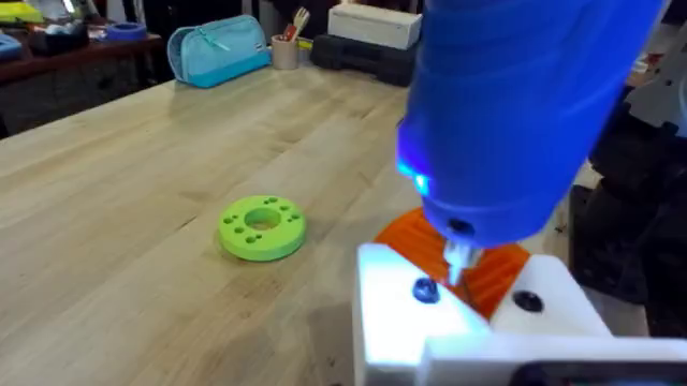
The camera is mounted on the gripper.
Prompt: How far is it from pixel column 308, row 347 over to the lime disc seen at column 262, row 227? Use meters.
Response: 0.145 m

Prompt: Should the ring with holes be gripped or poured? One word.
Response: Gripped

Prompt: Tell me: the lime disc seen at column 262, row 227 or pixel column 142, row 95, which is nearer the camera?
Response: The lime disc seen at column 262, row 227

Prompt: Distance from camera: which is greater, pixel column 185, row 104 or pixel column 306, row 181?
Response: Pixel column 185, row 104

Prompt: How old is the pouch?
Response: I can't tell the pouch's age from a photo.

Prompt: Distance of pixel column 308, row 347 from the lens? Use meters.
Response: 0.314 m

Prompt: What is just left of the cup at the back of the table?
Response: It's a light blue zippered pouch.

